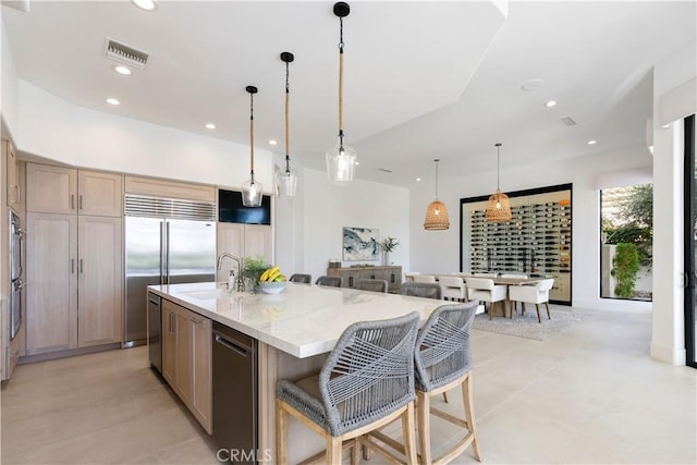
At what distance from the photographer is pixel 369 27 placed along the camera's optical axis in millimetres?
2297

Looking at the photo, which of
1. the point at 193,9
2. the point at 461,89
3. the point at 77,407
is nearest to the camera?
the point at 193,9

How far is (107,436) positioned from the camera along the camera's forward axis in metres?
2.20

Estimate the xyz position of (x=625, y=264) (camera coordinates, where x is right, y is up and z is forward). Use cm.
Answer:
(543, -62, 647)

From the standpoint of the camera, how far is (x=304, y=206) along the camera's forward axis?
745cm

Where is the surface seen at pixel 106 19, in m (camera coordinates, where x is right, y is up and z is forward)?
(-1.68, 1.48, 2.29)

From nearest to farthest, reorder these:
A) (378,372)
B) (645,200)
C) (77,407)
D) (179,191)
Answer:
1. (378,372)
2. (77,407)
3. (179,191)
4. (645,200)

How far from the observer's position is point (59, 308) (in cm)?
378

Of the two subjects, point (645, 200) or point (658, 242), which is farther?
point (645, 200)

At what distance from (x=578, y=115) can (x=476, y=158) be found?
2.32 meters

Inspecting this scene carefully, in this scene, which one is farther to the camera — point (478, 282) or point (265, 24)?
point (478, 282)

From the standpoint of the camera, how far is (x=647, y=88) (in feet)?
13.0

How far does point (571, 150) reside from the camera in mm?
6480

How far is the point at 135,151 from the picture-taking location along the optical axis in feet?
13.9

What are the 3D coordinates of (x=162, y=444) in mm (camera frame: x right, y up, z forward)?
(-1178, -1348, 2096)

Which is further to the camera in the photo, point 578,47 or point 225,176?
point 225,176

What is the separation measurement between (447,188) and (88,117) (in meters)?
7.88

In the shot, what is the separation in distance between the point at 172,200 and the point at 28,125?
161cm

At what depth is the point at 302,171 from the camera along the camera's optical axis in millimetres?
7340

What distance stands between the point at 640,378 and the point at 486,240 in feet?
18.2

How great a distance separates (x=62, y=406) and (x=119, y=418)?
1.96ft

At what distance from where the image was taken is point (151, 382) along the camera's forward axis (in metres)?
3.06

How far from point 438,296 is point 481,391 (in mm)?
893
